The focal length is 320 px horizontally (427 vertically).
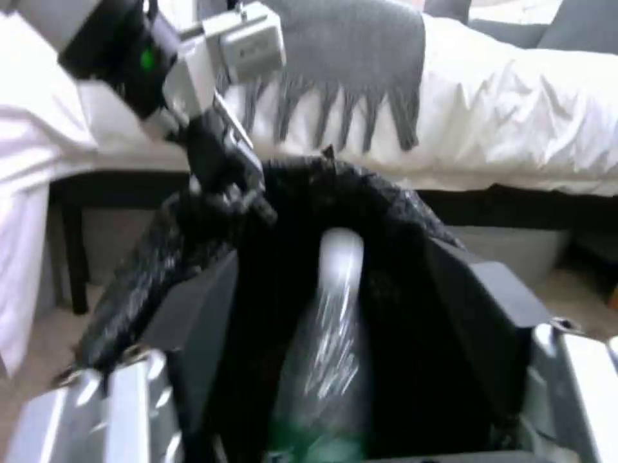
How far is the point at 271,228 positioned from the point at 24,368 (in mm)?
545

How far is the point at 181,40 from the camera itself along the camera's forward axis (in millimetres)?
195

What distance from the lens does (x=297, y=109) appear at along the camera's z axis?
22.64 inches

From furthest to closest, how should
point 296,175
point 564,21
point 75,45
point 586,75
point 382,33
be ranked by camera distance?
point 564,21, point 586,75, point 382,33, point 296,175, point 75,45

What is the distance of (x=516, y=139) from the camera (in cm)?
75.3

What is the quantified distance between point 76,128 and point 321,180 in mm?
447

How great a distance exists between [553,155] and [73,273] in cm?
114.8

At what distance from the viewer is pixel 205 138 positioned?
8.38 inches

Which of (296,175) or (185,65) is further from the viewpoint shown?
(296,175)

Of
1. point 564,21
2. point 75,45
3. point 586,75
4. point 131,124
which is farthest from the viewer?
point 564,21

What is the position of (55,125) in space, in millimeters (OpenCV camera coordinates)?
(-374, -115, 463)

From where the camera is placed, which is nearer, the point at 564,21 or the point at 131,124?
the point at 131,124

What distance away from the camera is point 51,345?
0.582 m

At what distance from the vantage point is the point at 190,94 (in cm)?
19.7

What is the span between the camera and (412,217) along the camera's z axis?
0.237 m

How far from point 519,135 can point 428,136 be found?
0.900ft

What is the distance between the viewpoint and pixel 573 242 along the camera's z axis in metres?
1.331

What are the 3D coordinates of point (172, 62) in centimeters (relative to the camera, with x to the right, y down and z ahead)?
(-8.2, -7.6, 19.0)

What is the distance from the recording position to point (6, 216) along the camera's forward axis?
42.6cm

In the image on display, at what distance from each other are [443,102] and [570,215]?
2.342 feet

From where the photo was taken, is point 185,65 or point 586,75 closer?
point 185,65

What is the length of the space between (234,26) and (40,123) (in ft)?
1.384

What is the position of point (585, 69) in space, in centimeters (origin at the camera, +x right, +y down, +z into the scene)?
(78.3, -33.9, 88.5)
